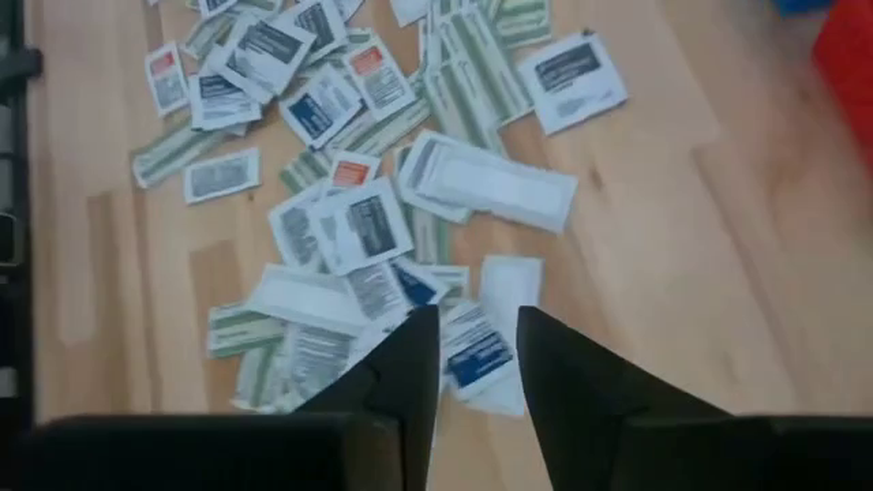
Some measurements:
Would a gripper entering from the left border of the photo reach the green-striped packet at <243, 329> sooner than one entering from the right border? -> yes
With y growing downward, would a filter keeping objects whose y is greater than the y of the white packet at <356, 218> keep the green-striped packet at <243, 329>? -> yes
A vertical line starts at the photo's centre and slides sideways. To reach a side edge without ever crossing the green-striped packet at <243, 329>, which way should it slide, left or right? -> right
